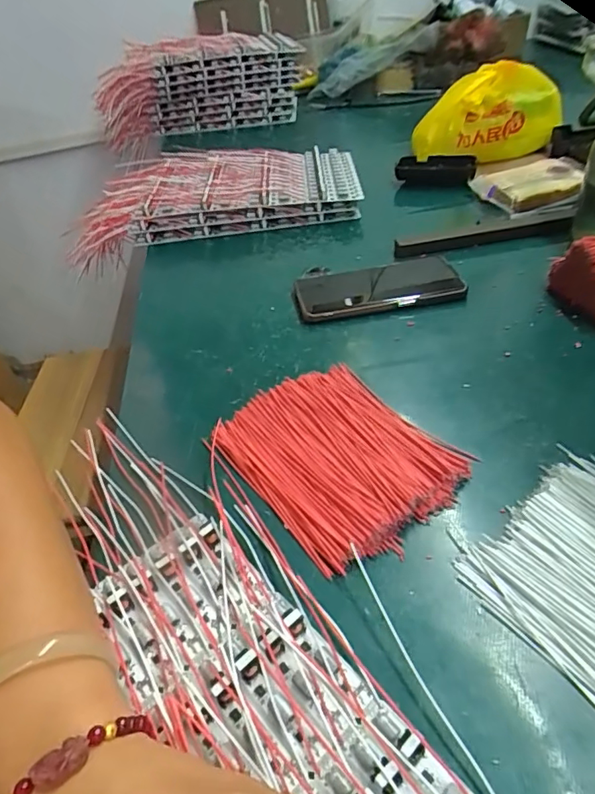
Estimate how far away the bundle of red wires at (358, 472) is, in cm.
35.5
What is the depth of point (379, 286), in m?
0.522
